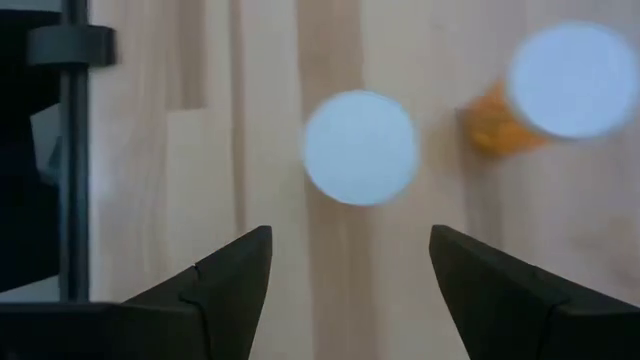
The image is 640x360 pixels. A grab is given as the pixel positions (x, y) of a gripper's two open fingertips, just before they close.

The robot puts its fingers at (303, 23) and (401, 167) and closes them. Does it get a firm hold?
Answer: No

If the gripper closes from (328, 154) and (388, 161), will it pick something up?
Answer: No

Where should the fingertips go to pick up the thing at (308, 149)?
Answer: [[289, 149], [430, 167]]

